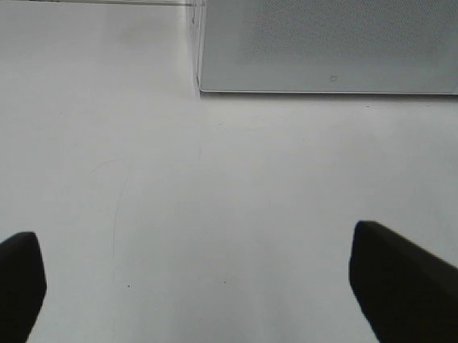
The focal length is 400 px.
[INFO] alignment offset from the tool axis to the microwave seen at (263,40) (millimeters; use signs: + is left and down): (-84, -41)
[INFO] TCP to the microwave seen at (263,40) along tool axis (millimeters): 400
